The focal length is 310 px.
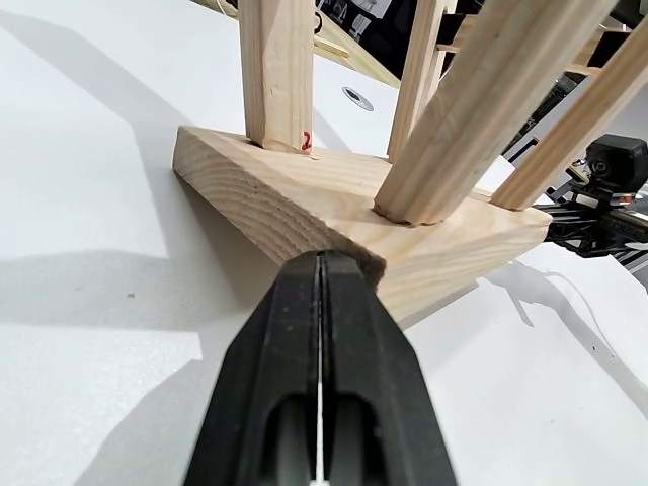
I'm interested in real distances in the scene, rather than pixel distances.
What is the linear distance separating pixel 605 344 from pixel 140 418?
0.470 meters

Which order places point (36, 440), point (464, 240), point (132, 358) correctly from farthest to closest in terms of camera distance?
point (464, 240) → point (132, 358) → point (36, 440)

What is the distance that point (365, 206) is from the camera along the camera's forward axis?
0.125m

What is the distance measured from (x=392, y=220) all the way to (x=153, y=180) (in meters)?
0.120

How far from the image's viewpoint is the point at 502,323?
0.257m

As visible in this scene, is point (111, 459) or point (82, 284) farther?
point (82, 284)

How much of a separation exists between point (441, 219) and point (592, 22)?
0.233 feet

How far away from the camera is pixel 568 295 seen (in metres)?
0.399

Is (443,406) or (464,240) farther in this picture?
(443,406)

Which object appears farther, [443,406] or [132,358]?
[443,406]

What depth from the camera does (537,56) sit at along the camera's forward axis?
0.282 ft

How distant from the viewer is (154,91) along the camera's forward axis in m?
0.203

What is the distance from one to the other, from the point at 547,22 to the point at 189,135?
5.53 inches

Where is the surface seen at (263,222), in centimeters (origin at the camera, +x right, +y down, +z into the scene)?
(-2.4, -1.1, 12.4)

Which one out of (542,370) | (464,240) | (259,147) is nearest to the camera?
(464,240)

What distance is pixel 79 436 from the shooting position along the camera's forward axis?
0.083 m

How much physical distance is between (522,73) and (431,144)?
3.0cm

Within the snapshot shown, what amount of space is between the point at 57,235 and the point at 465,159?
149 millimetres

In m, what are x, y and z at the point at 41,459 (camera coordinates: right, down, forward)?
(-0.071, 0.053, 0.076)

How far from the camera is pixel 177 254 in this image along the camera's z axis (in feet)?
0.445

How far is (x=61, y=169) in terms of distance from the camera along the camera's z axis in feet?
0.430

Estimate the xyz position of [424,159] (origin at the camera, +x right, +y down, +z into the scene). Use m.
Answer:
(0.036, -0.032, 0.107)

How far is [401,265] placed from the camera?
9.3cm
